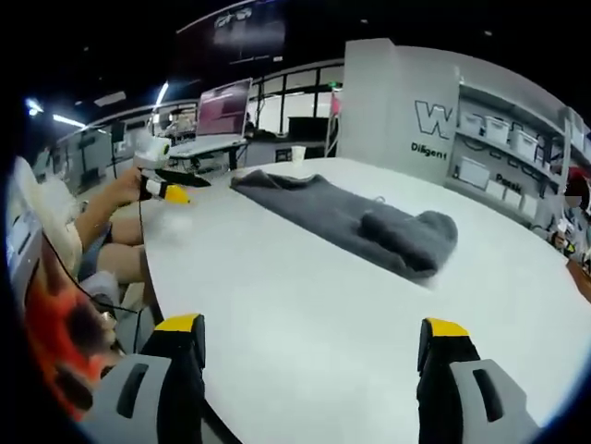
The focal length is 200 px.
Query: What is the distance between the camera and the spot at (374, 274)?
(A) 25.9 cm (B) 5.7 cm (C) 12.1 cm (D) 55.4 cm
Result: (A) 25.9 cm
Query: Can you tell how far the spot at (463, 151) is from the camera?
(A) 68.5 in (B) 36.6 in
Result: (A) 68.5 in
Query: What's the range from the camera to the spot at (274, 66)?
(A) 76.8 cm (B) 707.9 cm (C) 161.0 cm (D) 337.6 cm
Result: (D) 337.6 cm
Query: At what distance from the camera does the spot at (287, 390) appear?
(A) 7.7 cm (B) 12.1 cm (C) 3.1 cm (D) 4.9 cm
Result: (B) 12.1 cm
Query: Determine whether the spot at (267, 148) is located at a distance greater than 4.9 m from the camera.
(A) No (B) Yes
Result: (A) No
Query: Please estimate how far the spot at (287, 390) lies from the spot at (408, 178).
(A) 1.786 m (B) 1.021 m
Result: (B) 1.021 m
